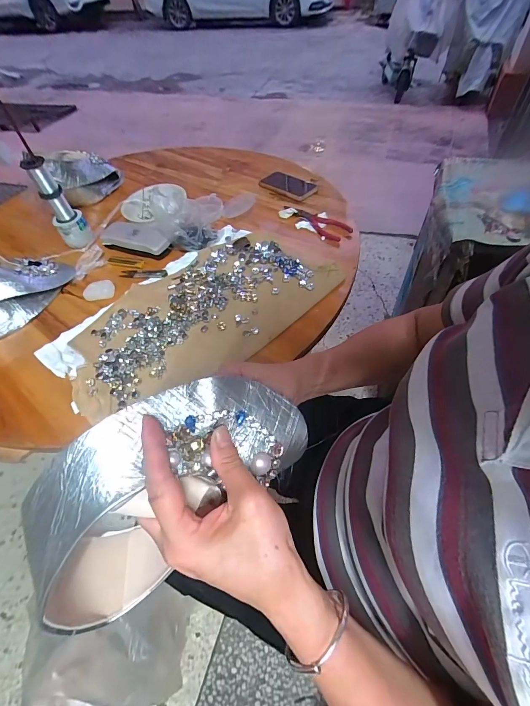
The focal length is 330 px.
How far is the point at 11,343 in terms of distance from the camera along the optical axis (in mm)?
568

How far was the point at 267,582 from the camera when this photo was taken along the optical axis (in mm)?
195

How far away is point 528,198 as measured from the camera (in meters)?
0.625

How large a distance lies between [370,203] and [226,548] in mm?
1964

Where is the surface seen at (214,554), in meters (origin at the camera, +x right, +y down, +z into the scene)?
(-0.030, 0.119, 0.194)

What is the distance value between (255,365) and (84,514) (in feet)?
0.590

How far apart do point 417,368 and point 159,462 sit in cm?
23.4

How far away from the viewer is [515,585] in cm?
17.2

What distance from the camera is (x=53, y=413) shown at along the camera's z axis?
1.587 feet

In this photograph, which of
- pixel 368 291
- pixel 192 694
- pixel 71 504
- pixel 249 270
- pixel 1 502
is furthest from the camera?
pixel 368 291

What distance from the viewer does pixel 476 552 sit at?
7.45 inches

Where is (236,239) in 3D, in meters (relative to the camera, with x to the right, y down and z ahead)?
(-0.059, -0.236, 0.682)

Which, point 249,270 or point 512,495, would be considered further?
point 249,270

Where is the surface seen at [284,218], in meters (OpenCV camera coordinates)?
(0.044, -0.300, 0.733)

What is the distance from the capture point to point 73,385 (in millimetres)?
490

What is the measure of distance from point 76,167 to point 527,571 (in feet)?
3.327

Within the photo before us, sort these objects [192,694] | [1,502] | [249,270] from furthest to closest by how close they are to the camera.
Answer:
[1,502], [192,694], [249,270]

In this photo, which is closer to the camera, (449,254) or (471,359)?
(471,359)

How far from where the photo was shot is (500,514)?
0.192 metres

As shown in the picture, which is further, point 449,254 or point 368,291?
point 368,291

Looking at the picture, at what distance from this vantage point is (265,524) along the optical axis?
0.663 feet

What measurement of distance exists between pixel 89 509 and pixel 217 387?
11.1 cm

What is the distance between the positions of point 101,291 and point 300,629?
0.590m
